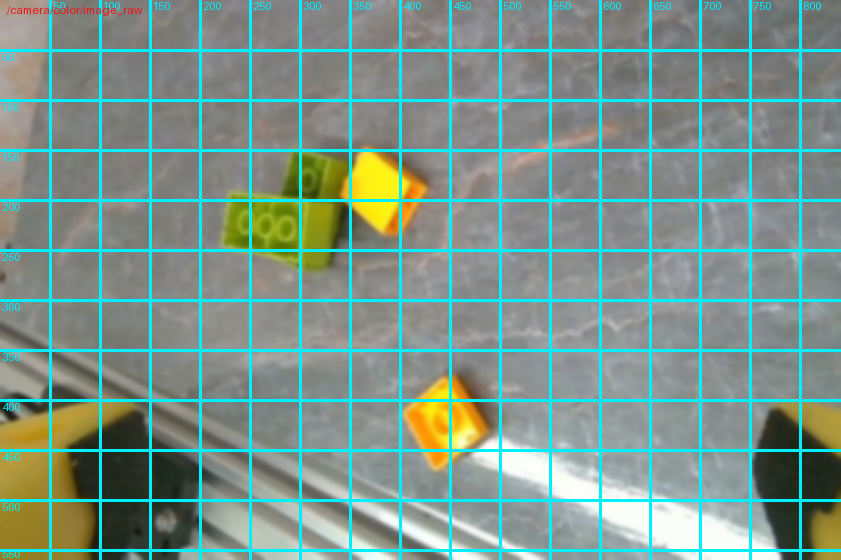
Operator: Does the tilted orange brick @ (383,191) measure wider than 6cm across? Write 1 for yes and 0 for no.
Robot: 0
